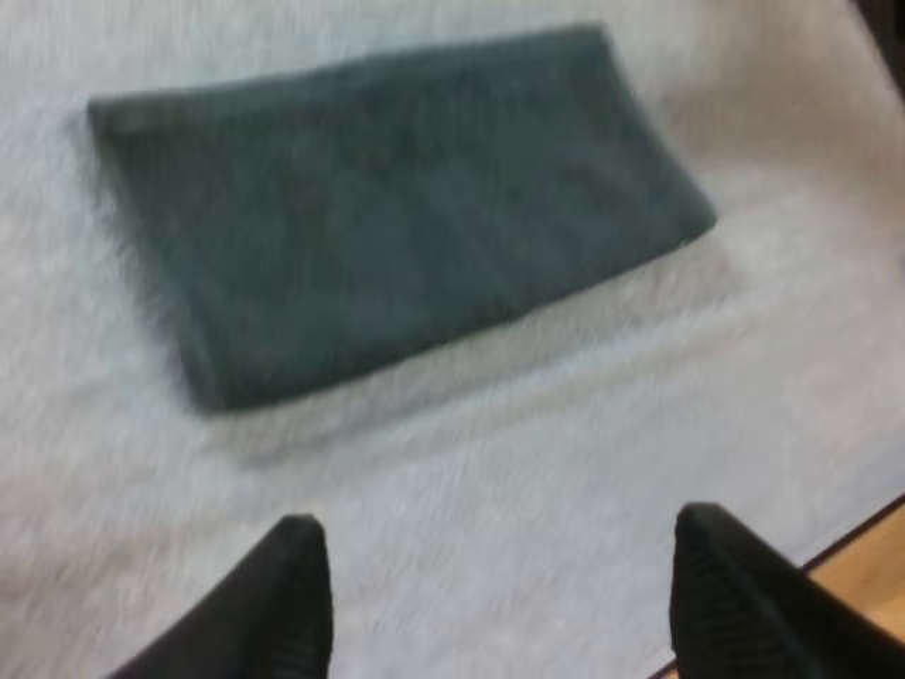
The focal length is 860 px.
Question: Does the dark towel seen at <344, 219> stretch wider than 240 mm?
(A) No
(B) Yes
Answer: A

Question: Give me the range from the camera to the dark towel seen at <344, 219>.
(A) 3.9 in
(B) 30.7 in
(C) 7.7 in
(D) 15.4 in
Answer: D

